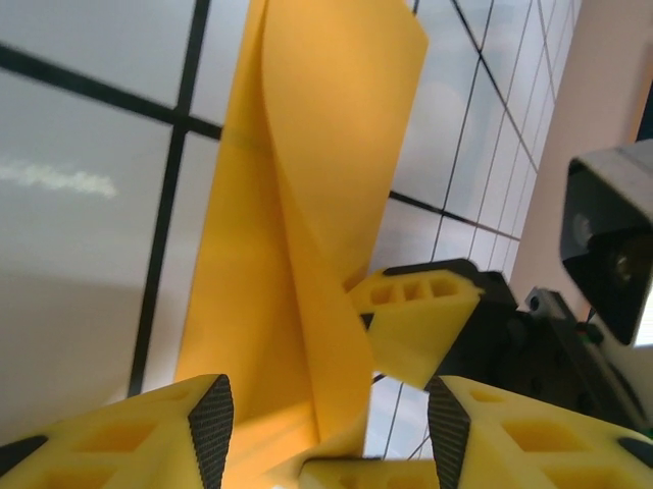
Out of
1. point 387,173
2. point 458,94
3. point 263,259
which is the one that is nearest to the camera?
point 263,259

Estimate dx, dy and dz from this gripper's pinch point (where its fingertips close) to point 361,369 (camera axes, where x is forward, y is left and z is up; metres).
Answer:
(0.044, -0.011, -0.008)

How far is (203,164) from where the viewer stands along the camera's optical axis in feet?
0.318

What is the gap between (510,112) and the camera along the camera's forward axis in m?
0.353

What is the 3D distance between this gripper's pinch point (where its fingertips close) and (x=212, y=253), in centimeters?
4.6

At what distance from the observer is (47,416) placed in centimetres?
7.9

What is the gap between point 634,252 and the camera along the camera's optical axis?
0.329ft

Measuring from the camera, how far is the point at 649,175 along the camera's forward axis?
0.097m

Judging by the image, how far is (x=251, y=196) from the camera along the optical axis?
0.113 metres

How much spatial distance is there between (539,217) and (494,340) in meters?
0.553

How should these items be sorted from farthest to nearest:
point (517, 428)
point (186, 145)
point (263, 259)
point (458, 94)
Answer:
point (458, 94), point (263, 259), point (186, 145), point (517, 428)

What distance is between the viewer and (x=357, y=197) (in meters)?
0.161

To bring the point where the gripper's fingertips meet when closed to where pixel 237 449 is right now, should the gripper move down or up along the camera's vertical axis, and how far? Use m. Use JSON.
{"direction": "down", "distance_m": 0.033}

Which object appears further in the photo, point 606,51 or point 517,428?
point 606,51

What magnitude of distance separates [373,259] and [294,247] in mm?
67

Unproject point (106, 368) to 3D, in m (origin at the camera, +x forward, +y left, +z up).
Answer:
(0.088, 0.048, -0.027)

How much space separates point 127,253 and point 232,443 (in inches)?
3.07

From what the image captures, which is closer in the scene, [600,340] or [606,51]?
[600,340]

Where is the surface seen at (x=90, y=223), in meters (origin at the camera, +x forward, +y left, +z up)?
(0.078, 0.046, 0.005)

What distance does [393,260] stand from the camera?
207 millimetres

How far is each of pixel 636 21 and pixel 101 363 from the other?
0.796m

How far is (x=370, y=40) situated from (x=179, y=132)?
8.8cm

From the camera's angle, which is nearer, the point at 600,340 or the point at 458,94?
the point at 600,340

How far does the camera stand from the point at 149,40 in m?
0.079

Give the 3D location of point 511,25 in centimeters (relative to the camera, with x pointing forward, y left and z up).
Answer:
(29.2, -13.7, 16.2)

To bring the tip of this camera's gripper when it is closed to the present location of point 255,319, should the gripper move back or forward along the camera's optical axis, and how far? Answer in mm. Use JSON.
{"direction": "forward", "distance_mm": 33}

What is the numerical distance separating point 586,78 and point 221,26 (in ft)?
2.303
